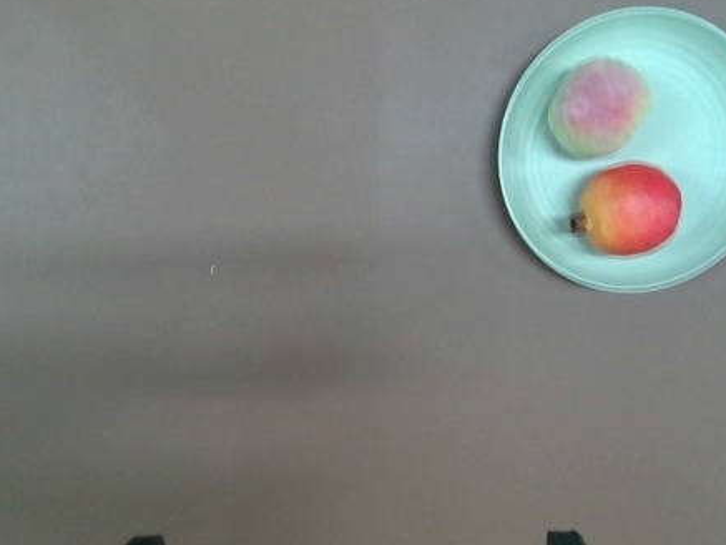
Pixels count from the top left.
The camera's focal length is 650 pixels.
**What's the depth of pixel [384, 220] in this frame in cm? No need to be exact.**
57

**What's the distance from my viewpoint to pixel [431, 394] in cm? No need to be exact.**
59

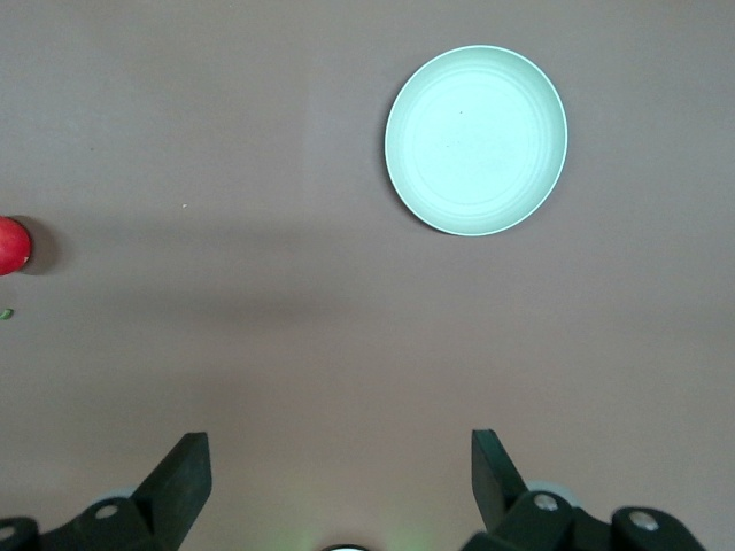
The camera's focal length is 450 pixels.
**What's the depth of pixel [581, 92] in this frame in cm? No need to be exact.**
55

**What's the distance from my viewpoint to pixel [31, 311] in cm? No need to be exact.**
60

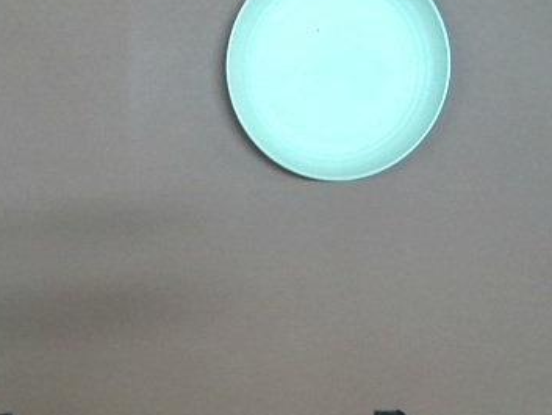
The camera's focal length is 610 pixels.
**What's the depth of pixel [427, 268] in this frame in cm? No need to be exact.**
67

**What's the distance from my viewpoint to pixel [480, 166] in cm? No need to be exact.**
66

